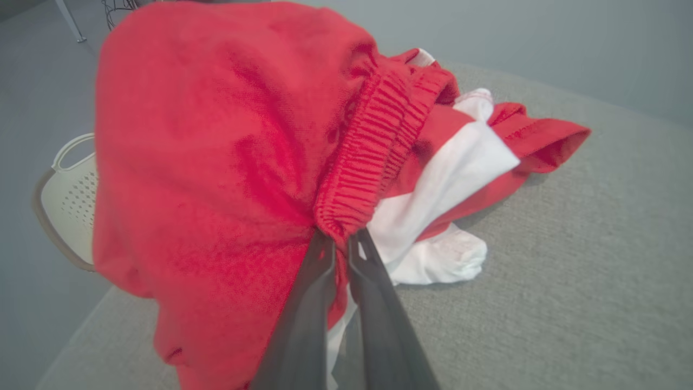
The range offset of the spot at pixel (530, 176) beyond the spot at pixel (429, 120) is 55mm.
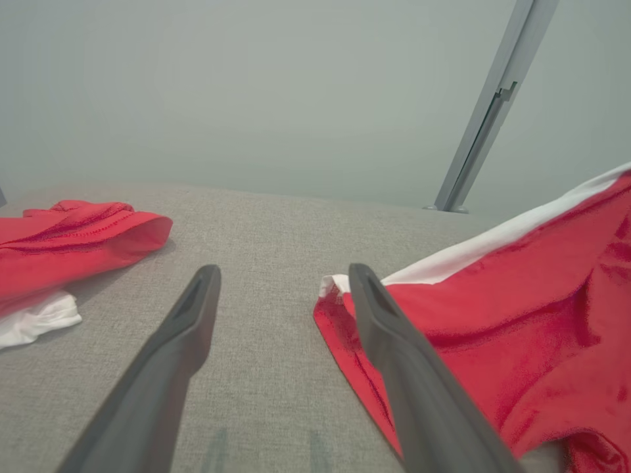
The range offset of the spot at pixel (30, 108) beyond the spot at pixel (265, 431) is 382mm.
